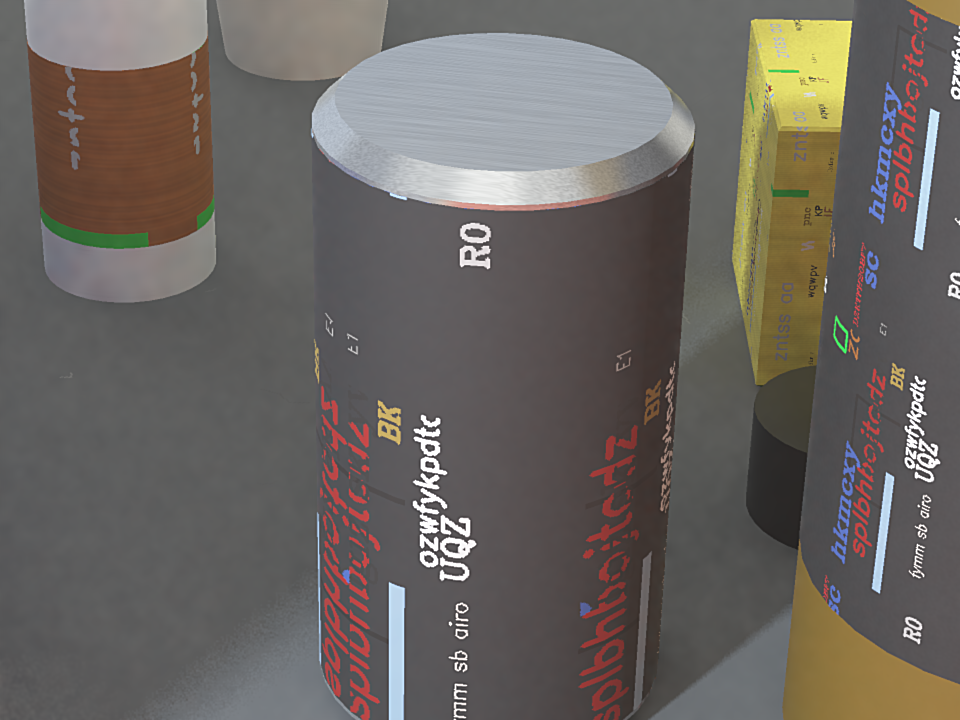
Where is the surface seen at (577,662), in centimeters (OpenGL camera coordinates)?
(1.8, -5.5, -44.6)

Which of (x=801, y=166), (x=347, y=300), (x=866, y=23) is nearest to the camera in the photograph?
(x=866, y=23)

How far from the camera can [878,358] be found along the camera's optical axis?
15.92 inches

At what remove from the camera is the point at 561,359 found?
41.2 centimetres

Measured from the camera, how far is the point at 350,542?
0.443 metres

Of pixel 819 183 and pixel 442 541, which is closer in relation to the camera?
pixel 442 541

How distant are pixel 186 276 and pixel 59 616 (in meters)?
0.139

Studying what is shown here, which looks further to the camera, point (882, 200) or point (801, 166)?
point (801, 166)

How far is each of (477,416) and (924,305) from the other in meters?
0.077

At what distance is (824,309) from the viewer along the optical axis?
0.428 metres

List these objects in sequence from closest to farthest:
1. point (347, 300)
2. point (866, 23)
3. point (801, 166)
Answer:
point (866, 23), point (347, 300), point (801, 166)

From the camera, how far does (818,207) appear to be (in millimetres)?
556

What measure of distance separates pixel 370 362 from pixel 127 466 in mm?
140

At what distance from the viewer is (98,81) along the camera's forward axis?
0.580m

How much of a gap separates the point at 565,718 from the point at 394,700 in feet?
0.103

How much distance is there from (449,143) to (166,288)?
0.218 metres

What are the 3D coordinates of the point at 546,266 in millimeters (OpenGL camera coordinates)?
(11, 15, -402)

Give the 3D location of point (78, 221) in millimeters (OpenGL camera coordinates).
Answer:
(-98, 34, -600)

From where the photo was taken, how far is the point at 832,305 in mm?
419

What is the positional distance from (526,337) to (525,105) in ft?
0.136

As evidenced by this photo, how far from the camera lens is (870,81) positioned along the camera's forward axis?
391 mm

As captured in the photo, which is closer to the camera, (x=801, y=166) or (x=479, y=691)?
(x=479, y=691)

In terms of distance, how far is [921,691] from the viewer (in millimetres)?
422
